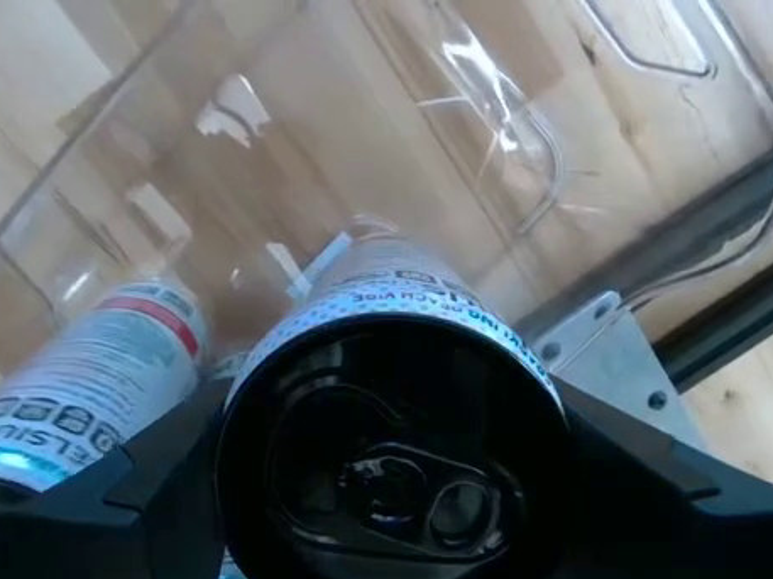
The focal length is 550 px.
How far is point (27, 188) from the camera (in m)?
0.241
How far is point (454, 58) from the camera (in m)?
0.242
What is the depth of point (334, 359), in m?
0.086
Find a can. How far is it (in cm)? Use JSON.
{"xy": [393, 490], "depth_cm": 8.6}
